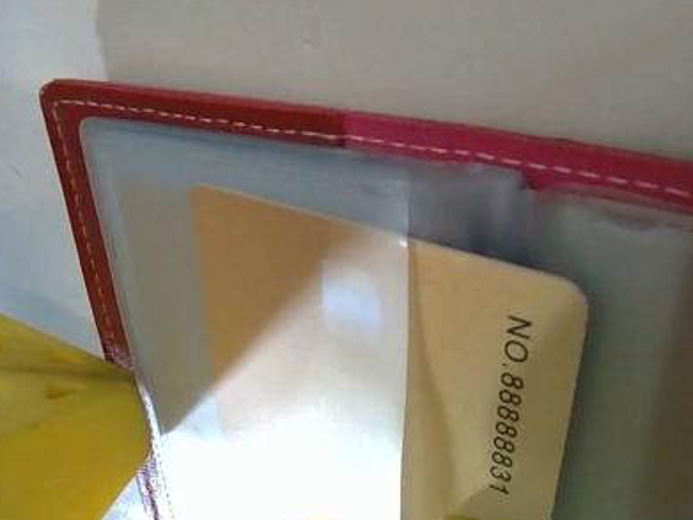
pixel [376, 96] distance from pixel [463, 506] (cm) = 5.2
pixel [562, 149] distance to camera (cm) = 6.9
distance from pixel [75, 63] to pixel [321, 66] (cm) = 5.2
